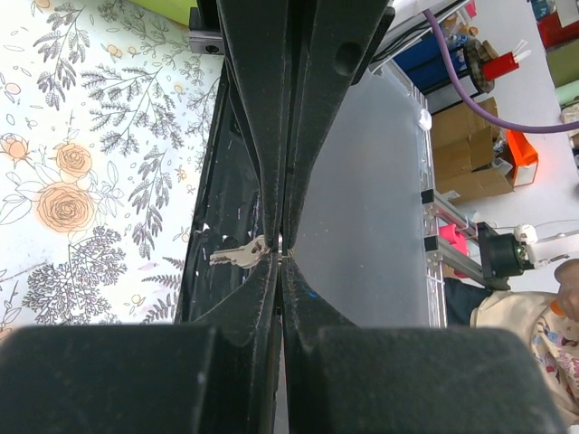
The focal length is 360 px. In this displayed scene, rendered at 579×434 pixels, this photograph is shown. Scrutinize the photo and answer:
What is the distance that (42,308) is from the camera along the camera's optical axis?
0.817ft

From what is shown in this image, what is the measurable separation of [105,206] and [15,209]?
6.2 cm

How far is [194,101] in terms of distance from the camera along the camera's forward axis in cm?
38.6

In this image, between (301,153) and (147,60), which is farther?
(147,60)

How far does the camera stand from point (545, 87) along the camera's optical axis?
6.718 ft

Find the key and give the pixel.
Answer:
[240, 258]

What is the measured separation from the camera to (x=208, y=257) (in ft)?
1.172

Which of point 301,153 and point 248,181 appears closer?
point 301,153

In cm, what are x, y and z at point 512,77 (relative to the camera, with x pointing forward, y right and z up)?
(217.6, 142.8, 88.7)

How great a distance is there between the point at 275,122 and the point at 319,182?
15.93 inches

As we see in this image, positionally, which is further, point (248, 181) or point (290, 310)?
point (248, 181)

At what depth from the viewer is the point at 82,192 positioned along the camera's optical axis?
28.5 centimetres

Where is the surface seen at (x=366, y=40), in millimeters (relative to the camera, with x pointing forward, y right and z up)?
(101, 24, 52)

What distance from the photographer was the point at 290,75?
11.2 cm

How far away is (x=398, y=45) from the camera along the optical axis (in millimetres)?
692

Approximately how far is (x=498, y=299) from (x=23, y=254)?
3.308 feet

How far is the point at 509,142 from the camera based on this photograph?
6.237ft

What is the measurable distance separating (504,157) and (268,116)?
2.149 meters
